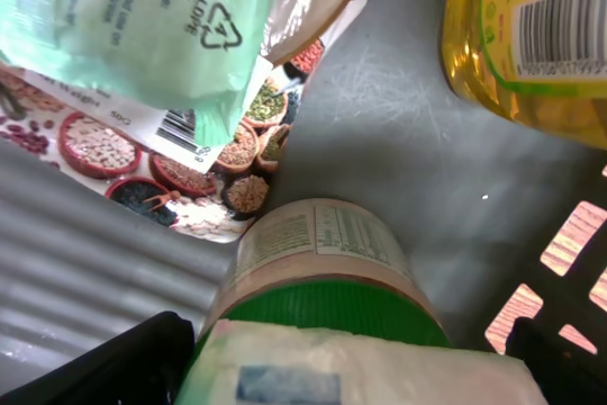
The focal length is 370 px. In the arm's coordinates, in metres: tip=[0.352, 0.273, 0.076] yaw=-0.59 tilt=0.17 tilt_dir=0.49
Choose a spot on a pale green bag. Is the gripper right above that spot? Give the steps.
Pale green bag: at (132, 45)
Spot straight below the gripper: (331, 246)
Offset right in the image ≈ -0.043 m
Offset up in the image ≈ 0.068 m
Image right, in the arm's axes = (cos(yaw), sin(yaw)) = (cos(-0.59), sin(-0.59)) = (0.831, -0.556)
Image up, in the arm's axes = (-sin(yaw), cos(yaw)) = (0.556, 0.831)
Move = offset right × image right + offset up × image up = -0.043 × (0.831, -0.556) + 0.068 × (0.556, 0.831) = (0.002, 0.080) m
New position = tip + move = (0.352, 0.273) + (0.002, 0.080) = (0.354, 0.353) m
Length of the move = √(0.002² + 0.080²) = 0.080 m
Lined up (within 0.02 m)? 0.080 ≥ 0.02, so no
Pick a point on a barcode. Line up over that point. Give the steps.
Barcode: at (569, 62)
Spot straight below the gripper: (331, 246)
Offset right in the image ≈ 0.043 m
Offset up in the image ≈ 0.066 m
Image right, in the arm's axes = (cos(yaw), sin(yaw)) = (cos(-0.59), sin(-0.59)) = (0.831, -0.556)
Image up, in the arm's axes = (-sin(yaw), cos(yaw)) = (0.556, 0.831)
Move = offset right × image right + offset up × image up = 0.043 × (0.831, -0.556) + 0.066 × (0.556, 0.831) = (0.072, 0.031) m
New position = tip + move = (0.352, 0.273) + (0.072, 0.031) = (0.424, 0.304) m
Length of the move = √(0.072² + 0.031²) = 0.078 m
Lined up already (within 0.02 m)? 0.078 ≥ 0.02, so no
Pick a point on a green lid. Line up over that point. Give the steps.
Green lid: at (320, 306)
Spot straight below the gripper: (331, 246)
Offset right in the image ≈ -0.006 m
Offset up in the image ≈ 0.016 m (measured parallel to the ground, though from here the point appears below the landing spot)
Image right, in the arm's axes = (cos(yaw), sin(yaw)) = (cos(-0.59), sin(-0.59)) = (0.831, -0.556)
Image up, in the arm's axes = (-sin(yaw), cos(yaw)) = (0.556, 0.831)
Move = offset right × image right + offset up × image up = -0.006 × (0.831, -0.556) + 0.016 × (0.556, 0.831) = (0.004, 0.017) m
New position = tip + move = (0.352, 0.273) + (0.004, 0.017) = (0.356, 0.290) m
Length of the move = √(0.004² + 0.017²) = 0.017 m
Lined up already (within 0.02 m)? 0.017 < 0.02, so yes
